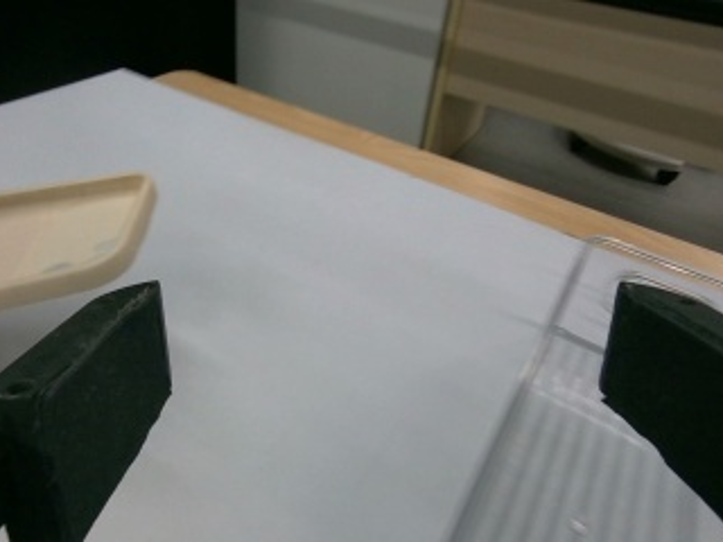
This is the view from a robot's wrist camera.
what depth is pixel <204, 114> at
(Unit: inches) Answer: 20.5 in
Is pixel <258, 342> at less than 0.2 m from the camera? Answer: no
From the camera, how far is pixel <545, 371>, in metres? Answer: 0.295 m
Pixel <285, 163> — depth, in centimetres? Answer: 45.8 cm
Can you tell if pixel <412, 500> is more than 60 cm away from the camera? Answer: no
